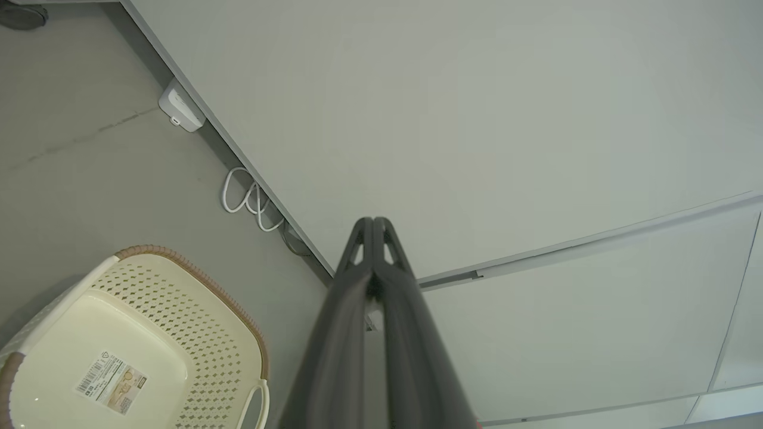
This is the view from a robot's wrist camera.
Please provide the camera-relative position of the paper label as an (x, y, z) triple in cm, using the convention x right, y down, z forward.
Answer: (-37.2, 24.7, 38.1)
